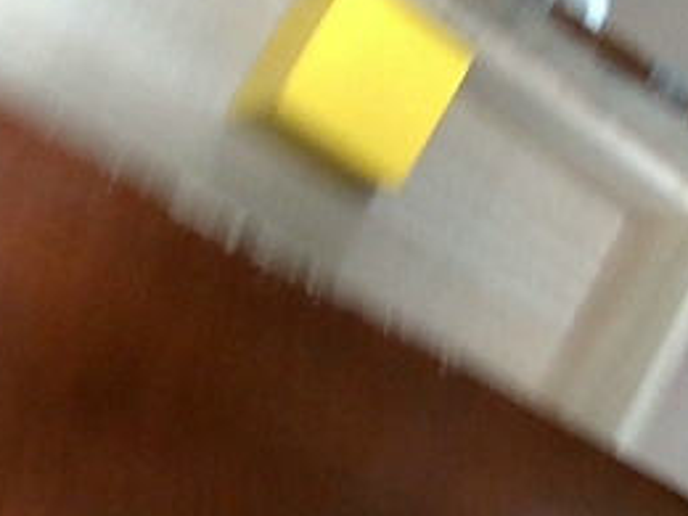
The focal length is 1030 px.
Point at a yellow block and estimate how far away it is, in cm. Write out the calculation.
Location: (361, 70)
Opposite edges: (282, 27), (440, 118)
Apparent span = √((440 − 282)² + (118 − 27)²) = 182 px
Actual span ≈ 6.2 cm
Depth = focal length × actual span ÷ apparent span = 1030 × 6.2 ÷ 182 = 35.1 cm
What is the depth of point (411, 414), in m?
0.28
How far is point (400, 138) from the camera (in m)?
0.34
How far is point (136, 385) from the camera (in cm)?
25.7
